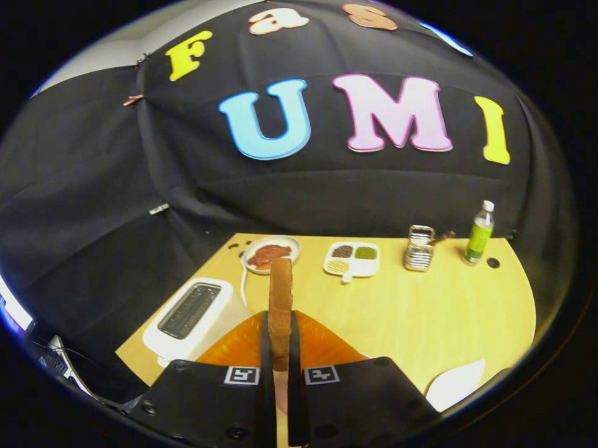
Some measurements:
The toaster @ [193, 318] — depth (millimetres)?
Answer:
253 millimetres.
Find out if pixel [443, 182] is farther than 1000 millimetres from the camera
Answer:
Nope.
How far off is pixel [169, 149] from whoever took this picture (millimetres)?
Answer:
776 millimetres.
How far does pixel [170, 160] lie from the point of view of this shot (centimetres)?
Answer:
80.6 centimetres.
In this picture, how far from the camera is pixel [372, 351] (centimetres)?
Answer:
30.0 centimetres.
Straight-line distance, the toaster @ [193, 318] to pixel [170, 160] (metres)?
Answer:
0.893 metres.
